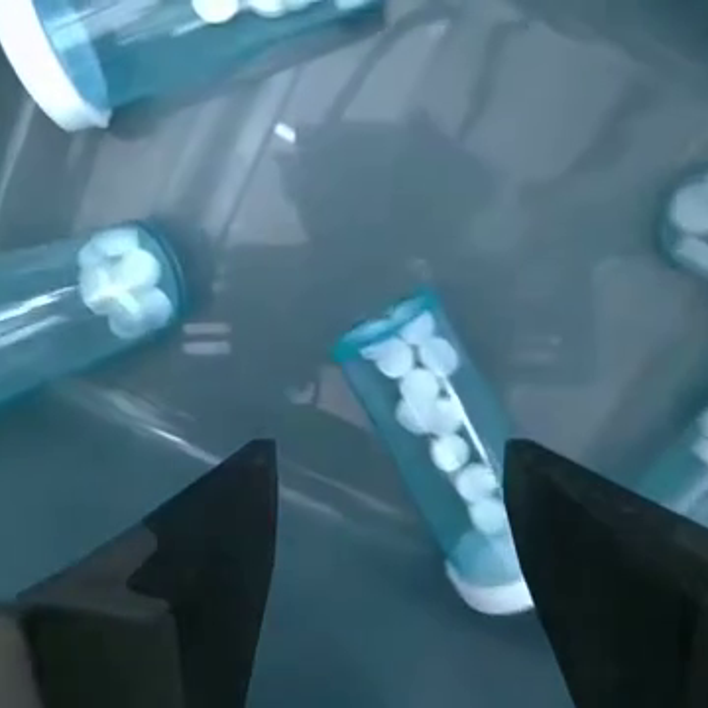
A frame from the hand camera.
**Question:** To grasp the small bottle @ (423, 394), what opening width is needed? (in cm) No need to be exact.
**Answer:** 2cm

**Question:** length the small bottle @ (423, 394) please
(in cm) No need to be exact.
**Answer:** 6cm

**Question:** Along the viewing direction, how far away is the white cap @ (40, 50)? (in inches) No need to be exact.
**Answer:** 4in

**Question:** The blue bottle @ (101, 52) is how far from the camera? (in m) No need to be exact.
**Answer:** 0.10m

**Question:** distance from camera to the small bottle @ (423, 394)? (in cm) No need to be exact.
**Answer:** 13cm

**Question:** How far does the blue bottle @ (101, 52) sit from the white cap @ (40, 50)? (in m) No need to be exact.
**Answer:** 0.01m

